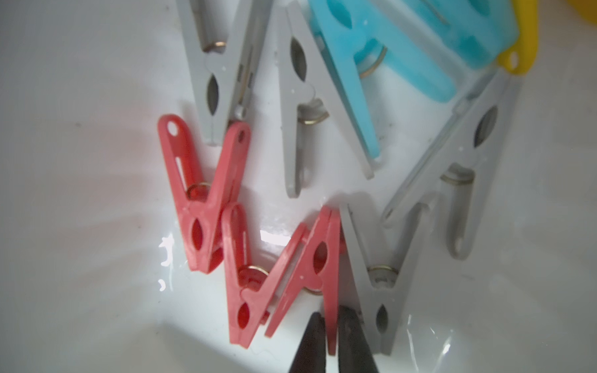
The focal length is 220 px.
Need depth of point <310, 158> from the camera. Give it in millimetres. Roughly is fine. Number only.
83
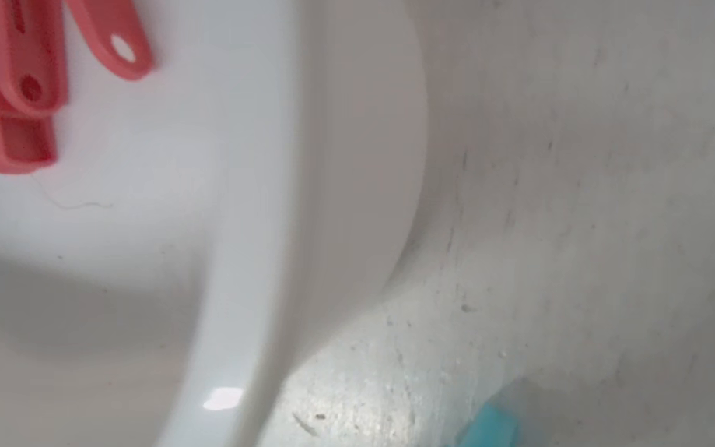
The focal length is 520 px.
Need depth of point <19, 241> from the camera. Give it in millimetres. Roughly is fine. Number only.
122
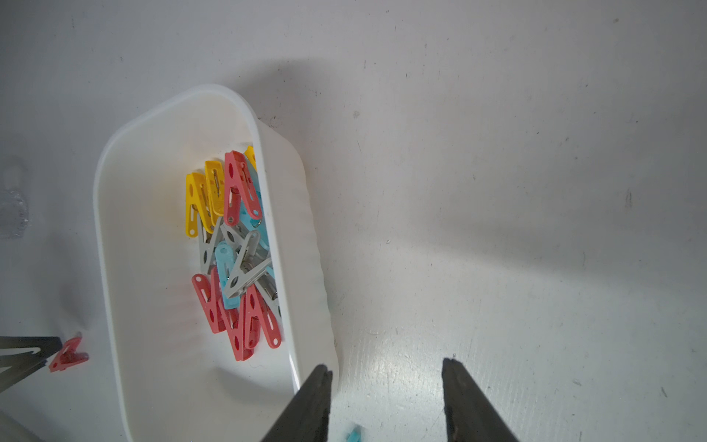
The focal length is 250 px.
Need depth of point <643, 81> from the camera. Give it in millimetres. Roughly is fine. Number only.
139
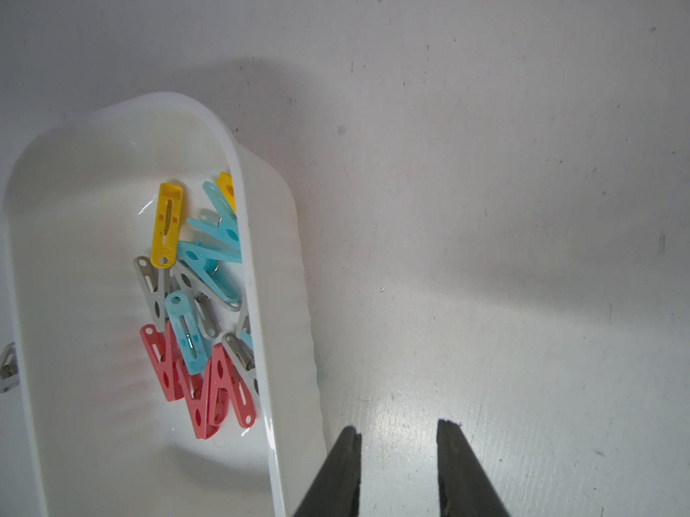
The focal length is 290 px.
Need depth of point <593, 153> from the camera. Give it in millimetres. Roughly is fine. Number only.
140
